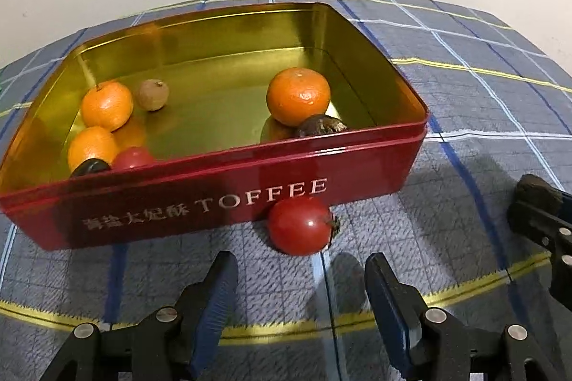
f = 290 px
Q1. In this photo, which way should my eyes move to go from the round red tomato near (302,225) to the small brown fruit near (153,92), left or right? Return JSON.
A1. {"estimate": "left"}

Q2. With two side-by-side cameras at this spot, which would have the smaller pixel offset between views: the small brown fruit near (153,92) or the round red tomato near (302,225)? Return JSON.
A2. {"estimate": "the small brown fruit"}

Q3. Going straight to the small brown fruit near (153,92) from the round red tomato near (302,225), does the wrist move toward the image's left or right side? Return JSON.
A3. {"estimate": "left"}

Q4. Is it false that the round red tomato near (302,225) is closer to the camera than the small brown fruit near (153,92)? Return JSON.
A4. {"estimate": "no"}

